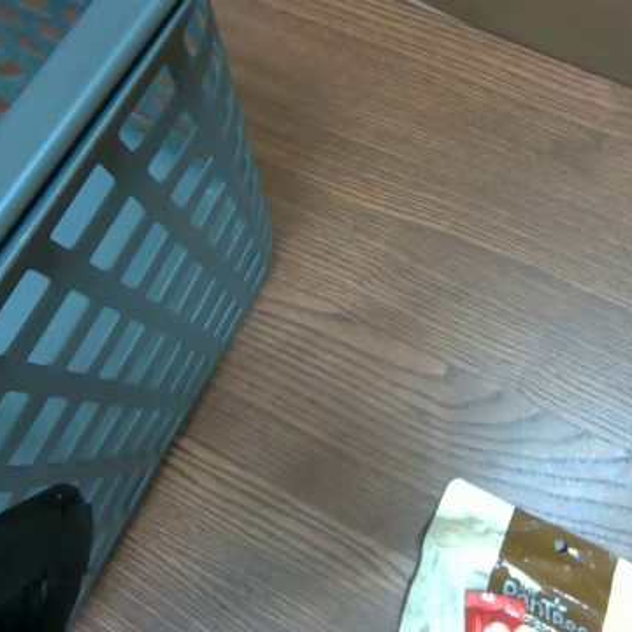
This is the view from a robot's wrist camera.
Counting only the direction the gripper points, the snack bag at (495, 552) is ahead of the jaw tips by 18.0 cm.
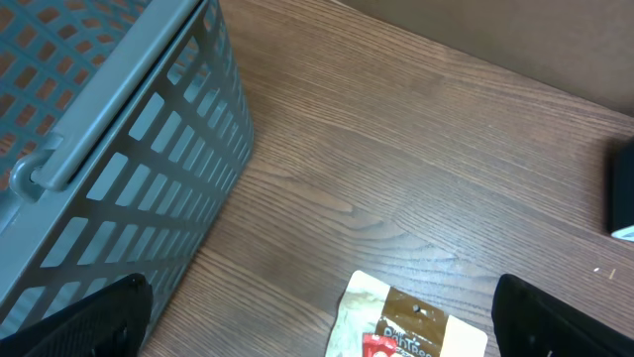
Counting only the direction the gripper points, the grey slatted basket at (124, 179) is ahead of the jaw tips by 8.6 cm.
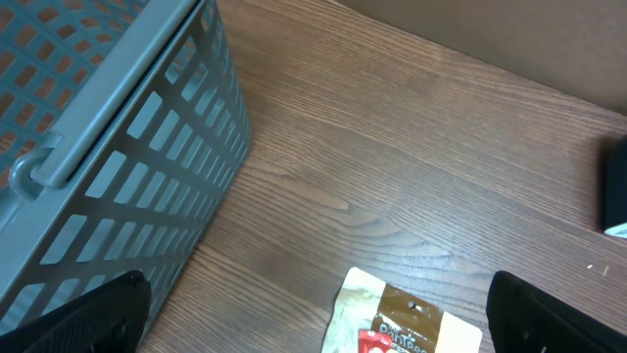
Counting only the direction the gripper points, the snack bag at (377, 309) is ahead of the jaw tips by 17.9 cm.
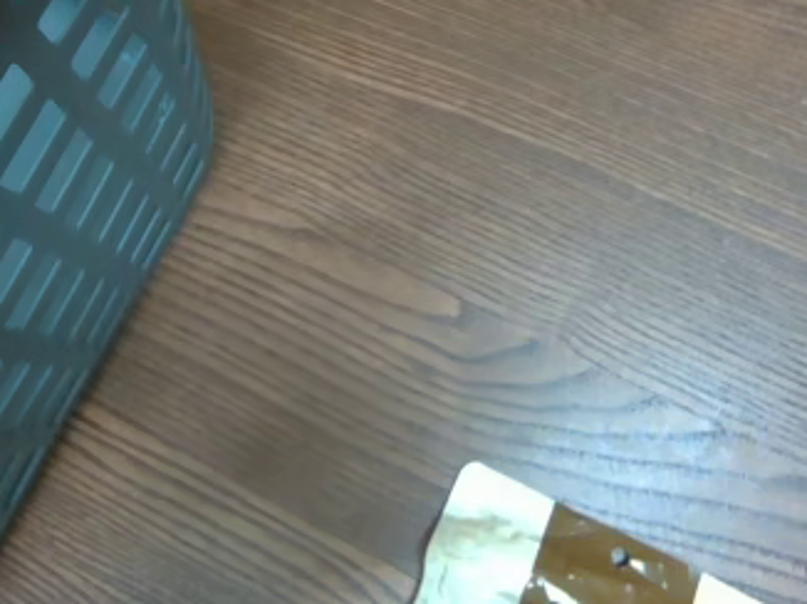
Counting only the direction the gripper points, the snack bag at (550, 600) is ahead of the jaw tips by 16.8 cm.
